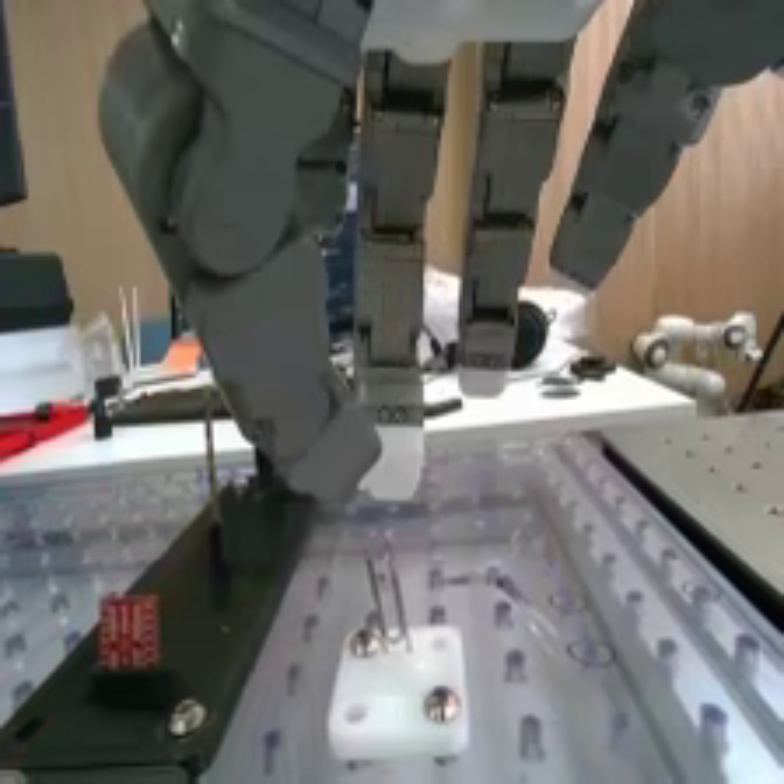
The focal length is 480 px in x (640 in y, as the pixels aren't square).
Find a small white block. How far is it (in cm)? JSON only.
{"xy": [376, 708], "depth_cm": 13.8}
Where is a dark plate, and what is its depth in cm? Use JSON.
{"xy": [211, 603], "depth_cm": 19.3}
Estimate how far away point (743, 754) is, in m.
0.12
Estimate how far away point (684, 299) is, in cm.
250.0
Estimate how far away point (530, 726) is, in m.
0.14
